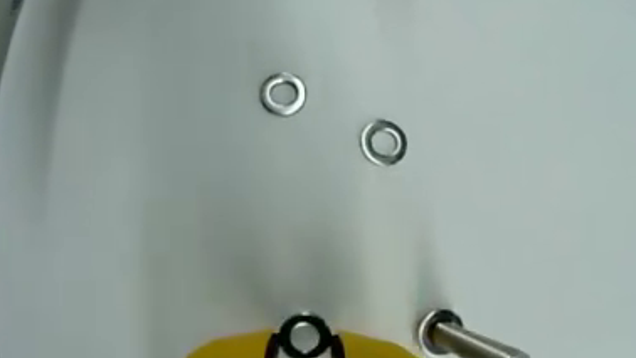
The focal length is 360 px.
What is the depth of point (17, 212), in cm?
13.9
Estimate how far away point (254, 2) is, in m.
0.158
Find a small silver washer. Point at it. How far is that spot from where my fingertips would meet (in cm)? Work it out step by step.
Where the fingertips would meet: pixel (300, 342), depth ≈ 12.5 cm
Small silver washer: pixel (280, 79), depth ≈ 14.8 cm
Ahead = object depth - fingertip depth = 14.8 - 12.5 = 2.3 cm
Right of the fingertips ≈ -0.8 cm
Down from the fingertips ≈ -10.4 cm
Straight-line distance = √(ahead² + right² + down²) = √(2.3² + (-0.8)² + (-10.4)²) = 10.7 cm
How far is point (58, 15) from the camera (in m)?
0.164
